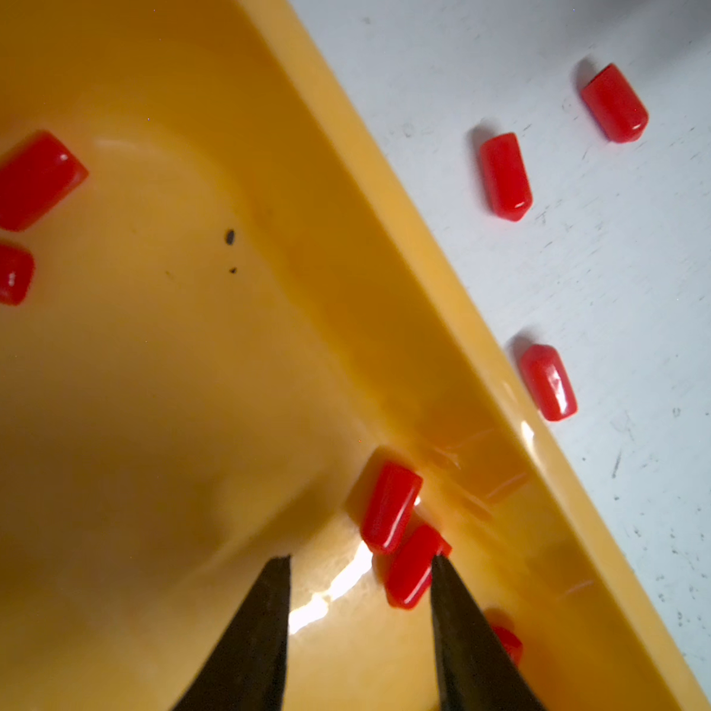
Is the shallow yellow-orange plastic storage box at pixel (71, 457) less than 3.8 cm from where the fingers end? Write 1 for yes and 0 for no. 0
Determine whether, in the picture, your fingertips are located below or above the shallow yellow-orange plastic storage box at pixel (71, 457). below
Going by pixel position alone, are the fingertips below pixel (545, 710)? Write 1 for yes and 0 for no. 0
